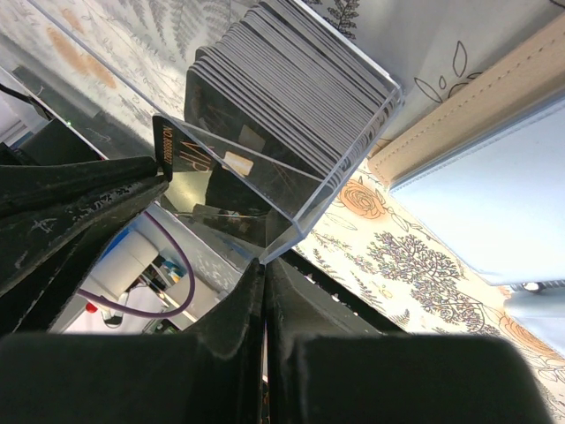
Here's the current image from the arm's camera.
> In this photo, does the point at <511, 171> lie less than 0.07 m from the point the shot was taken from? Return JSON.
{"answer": false}
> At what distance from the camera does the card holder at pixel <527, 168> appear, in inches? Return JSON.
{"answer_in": 4.3}
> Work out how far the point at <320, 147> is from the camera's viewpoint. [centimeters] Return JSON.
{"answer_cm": 11.0}
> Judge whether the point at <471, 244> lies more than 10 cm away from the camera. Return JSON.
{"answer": true}
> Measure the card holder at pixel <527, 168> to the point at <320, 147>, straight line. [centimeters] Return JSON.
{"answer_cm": 5.8}
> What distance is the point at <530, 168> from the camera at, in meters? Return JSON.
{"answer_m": 0.108}
